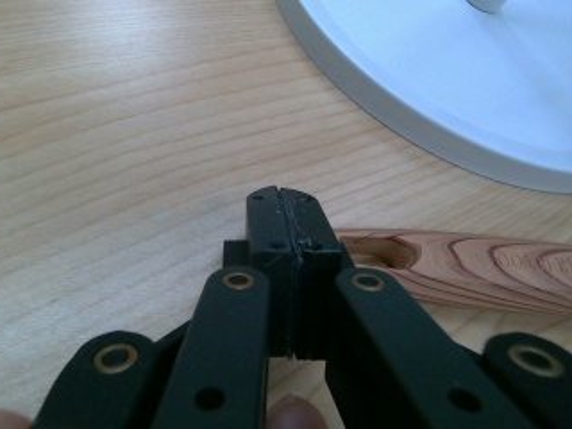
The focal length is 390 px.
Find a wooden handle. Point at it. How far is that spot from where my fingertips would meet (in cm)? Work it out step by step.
Where the fingertips would meet: pixel (272, 240), depth ≈ 11.4 cm
Wooden handle: pixel (456, 269), depth ≈ 10.7 cm
Forward = object depth - fingertip depth = 10.7 - 11.4 = -0.7 cm
Right of the fingertips ≈ 5.1 cm
Down from the fingertips ≈ 0.8 cm
Distance = √(forward² + right² + down²) = √((-0.7)² + 5.1² + 0.8²) = 5.2 cm
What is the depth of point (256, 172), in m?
0.125
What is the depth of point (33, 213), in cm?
10.3
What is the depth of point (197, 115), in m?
0.131
